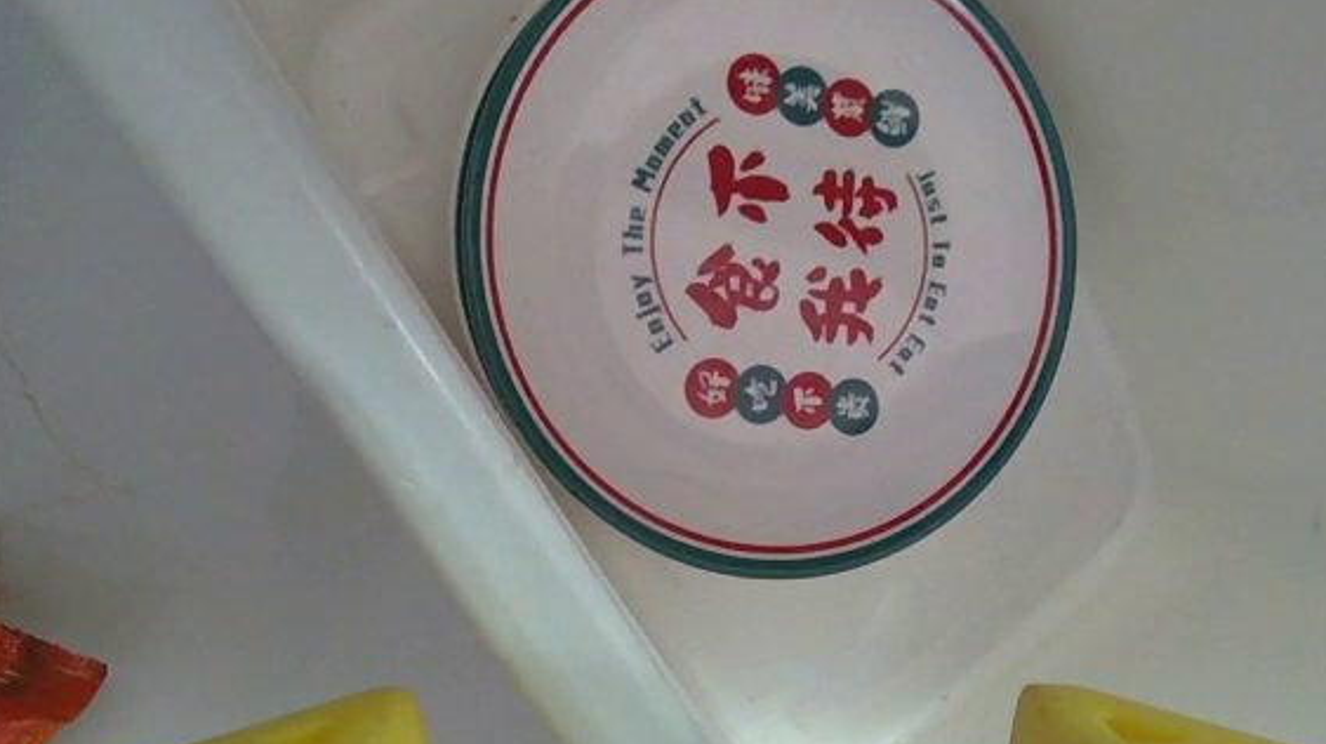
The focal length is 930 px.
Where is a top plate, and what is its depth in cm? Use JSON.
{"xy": [766, 215], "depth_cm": 25.7}
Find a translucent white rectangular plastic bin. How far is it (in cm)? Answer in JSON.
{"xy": [1216, 530], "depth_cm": 31.8}
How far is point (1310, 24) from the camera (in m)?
0.222
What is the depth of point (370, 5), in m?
0.249
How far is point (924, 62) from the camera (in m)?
0.266
